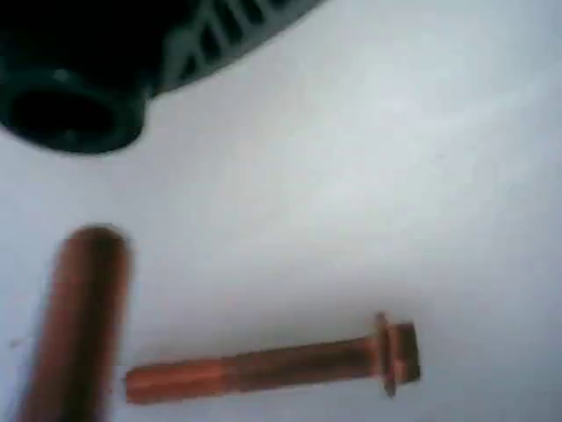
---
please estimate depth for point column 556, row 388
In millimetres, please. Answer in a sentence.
The distance between the lens and point column 556, row 388 is 199 millimeters.
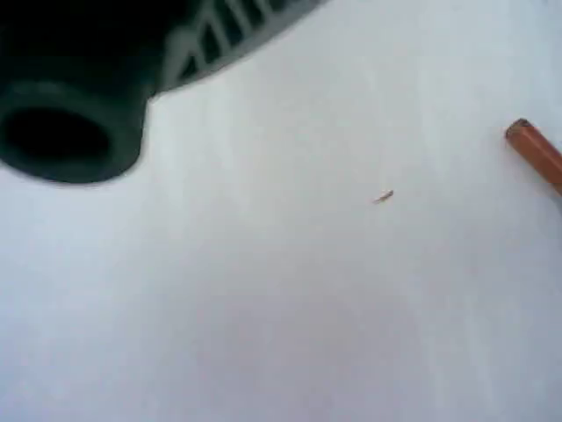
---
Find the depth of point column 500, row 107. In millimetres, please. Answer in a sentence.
From the lens, point column 500, row 107 is about 210 millimeters away.
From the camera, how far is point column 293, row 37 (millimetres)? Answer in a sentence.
Looking through the camera, point column 293, row 37 is about 226 millimeters away.
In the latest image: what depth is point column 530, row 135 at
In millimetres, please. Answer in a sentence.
In camera coordinates, point column 530, row 135 has a depth of 202 millimeters.
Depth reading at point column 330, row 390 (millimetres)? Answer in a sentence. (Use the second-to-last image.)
The range from the camera to point column 330, row 390 is 187 millimeters.
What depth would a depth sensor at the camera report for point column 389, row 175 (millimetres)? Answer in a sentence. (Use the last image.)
Point column 389, row 175 is at a depth of 225 millimeters.
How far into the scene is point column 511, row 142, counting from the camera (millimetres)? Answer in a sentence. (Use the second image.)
From the lens, point column 511, row 142 is about 210 millimeters away.
